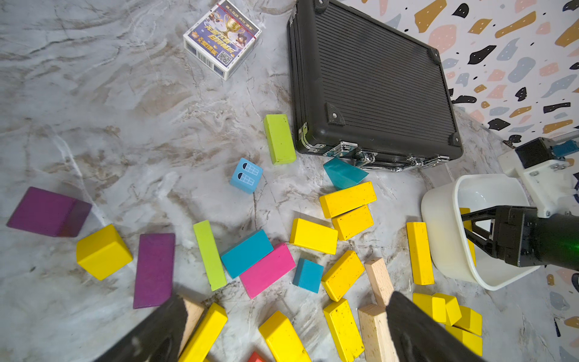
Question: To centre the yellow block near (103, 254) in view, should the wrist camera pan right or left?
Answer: Left

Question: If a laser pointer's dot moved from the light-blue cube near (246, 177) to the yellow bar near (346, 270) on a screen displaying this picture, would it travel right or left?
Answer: Right

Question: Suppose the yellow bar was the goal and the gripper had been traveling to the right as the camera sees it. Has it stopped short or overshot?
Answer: Stopped short

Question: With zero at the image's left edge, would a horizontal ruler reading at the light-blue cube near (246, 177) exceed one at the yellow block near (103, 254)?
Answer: Yes

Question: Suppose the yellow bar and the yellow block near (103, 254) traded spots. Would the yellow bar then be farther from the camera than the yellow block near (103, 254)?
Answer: No

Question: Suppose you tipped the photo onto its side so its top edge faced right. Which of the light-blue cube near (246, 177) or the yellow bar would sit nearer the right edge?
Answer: The light-blue cube

